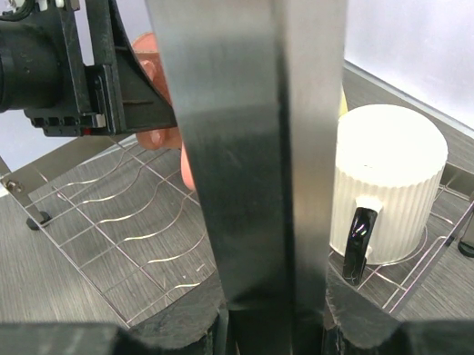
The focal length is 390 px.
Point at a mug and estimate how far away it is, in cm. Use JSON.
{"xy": [391, 143], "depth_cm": 26.9}
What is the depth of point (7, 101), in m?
0.24
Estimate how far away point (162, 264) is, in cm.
38.8
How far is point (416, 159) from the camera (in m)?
0.26
